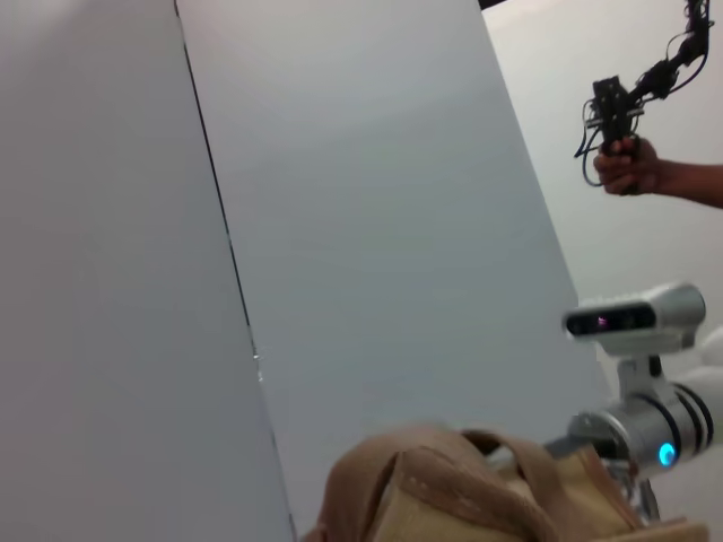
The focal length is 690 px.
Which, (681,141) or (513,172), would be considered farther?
(681,141)

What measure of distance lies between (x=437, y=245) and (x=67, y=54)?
464 mm

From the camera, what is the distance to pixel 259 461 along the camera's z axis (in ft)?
2.76

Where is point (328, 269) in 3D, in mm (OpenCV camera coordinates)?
(-33, -6, 892)

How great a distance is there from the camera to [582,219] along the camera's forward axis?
2.04 meters

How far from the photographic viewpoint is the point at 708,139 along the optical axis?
1.98 meters

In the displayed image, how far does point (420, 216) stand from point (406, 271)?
7.2 centimetres

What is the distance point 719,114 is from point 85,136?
183.4 cm

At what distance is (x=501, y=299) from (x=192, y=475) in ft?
1.31

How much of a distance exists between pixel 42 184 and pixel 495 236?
19.50 inches

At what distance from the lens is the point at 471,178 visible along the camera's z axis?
2.774 ft

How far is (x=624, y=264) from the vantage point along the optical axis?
6.534 ft

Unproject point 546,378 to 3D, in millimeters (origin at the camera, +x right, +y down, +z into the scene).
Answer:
(221, 121, 793)

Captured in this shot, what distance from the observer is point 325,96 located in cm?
92.0

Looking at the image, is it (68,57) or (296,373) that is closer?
(68,57)

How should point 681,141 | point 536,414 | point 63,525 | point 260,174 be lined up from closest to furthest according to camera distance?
point 63,525, point 536,414, point 260,174, point 681,141

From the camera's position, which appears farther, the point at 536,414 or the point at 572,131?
the point at 572,131

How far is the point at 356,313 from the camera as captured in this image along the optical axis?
2.866 feet

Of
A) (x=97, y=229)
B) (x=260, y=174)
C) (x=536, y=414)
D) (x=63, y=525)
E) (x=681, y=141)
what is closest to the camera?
(x=63, y=525)

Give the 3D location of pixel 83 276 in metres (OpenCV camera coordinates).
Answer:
(-0.250, 0.002, 0.639)

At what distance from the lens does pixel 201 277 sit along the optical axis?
33.40 inches

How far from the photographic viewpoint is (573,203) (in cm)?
205.5

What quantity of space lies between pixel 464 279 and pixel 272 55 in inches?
16.16
